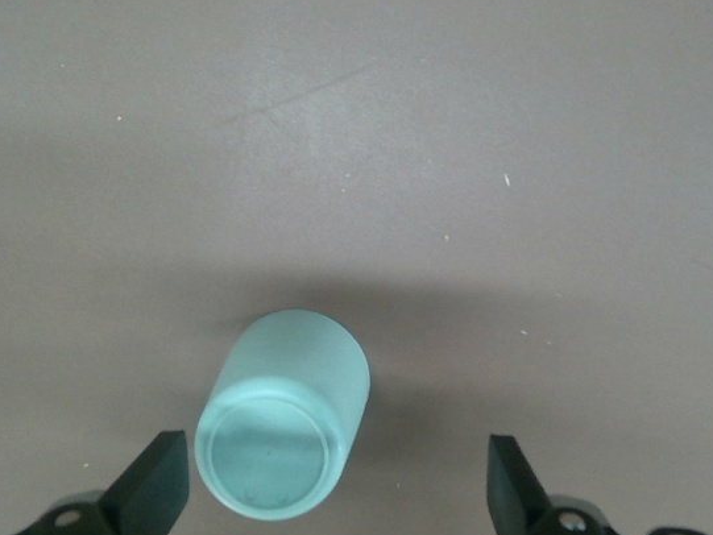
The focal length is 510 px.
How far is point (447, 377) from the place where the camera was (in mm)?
269

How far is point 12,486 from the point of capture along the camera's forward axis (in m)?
0.28

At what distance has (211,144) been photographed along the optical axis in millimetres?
259

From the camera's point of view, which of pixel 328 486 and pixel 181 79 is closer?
pixel 328 486

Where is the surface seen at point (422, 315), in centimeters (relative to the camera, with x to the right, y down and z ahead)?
(3.4, 2.5, 26.6)

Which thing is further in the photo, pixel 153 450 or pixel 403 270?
pixel 403 270

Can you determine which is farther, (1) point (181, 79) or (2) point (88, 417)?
(2) point (88, 417)

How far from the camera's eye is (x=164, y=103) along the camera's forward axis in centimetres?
25.7

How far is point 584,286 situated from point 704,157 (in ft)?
0.29

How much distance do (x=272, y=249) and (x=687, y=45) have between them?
23.4 centimetres

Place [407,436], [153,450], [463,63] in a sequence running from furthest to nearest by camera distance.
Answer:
[407,436], [463,63], [153,450]

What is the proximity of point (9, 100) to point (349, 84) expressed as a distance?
0.559 ft

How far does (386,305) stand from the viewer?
0.27 metres

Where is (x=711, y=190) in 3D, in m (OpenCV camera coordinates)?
(0.183, -0.040, 0.254)

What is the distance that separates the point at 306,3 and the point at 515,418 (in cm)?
23.9

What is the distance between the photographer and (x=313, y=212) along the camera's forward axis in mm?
261

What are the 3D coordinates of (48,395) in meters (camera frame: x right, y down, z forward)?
(-0.163, 0.068, 0.275)

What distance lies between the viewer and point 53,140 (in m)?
0.26

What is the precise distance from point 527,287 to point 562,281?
0.060 ft

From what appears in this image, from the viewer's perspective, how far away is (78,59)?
25.6cm

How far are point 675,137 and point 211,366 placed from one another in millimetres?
268

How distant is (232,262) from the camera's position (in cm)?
26.5

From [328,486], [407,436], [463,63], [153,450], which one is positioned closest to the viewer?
[153,450]
